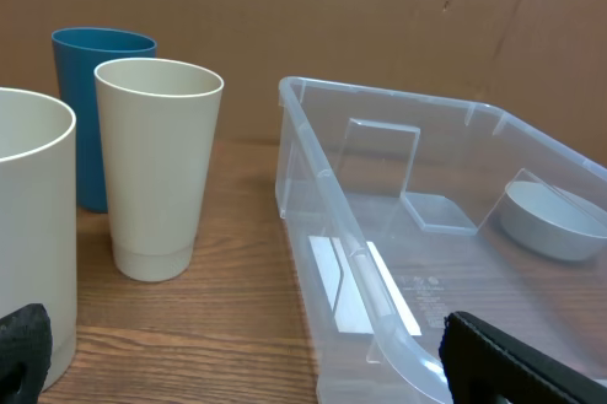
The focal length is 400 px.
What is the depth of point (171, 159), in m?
0.269
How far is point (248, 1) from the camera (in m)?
0.523
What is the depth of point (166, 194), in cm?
28.6
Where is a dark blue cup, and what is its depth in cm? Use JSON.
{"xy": [89, 53], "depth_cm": 31.4}
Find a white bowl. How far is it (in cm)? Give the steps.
Position in the image: (565, 231)
Edge pixels: (546, 254), (571, 193)
Apparent size = √((571 − 546)² + (254 − 193)²) = 66 px
True size ≈ 6.7 cm
Distance from the camera = focal length × true size / apparent size = 400 × 6.7 / 66 = 40.6 cm
